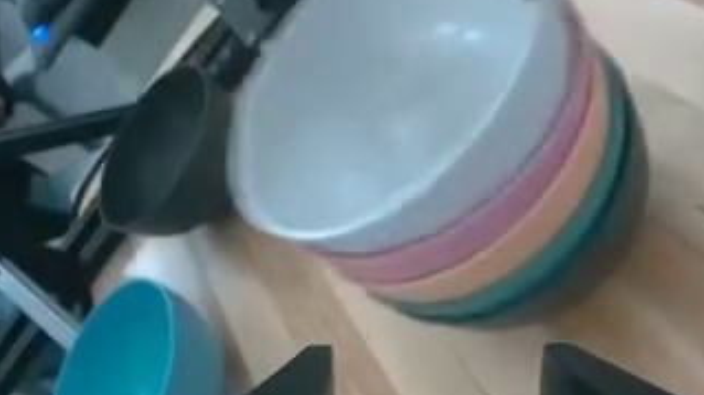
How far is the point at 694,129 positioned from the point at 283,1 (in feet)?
1.343

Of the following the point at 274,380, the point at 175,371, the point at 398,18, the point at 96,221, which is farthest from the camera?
the point at 96,221

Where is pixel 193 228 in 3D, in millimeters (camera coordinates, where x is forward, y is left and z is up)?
(599, 132, -27)

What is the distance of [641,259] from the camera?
1.109 ft

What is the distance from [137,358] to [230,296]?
0.088 metres

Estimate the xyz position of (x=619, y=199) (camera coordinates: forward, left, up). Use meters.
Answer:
(0.281, -0.106, -0.001)

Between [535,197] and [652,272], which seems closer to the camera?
[535,197]

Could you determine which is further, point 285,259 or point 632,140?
point 285,259

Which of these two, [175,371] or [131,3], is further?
[131,3]

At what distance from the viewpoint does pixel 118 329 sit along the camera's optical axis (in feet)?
1.816

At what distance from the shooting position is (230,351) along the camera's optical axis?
52.7 cm

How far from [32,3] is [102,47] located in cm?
11.4

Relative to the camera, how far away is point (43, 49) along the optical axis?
3.281ft

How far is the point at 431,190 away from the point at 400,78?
0.338 ft

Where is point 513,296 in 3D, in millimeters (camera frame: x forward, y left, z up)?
(279, -64, -39)

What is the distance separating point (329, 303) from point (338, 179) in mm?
175

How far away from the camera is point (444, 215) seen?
0.238 meters

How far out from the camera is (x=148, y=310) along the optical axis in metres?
0.541

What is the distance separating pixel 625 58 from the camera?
0.394m

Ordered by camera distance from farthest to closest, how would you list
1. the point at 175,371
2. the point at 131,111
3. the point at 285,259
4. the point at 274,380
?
1. the point at 131,111
2. the point at 285,259
3. the point at 175,371
4. the point at 274,380

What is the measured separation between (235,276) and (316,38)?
288mm

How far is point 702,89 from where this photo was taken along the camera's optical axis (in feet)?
1.160

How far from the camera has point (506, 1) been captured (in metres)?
0.289
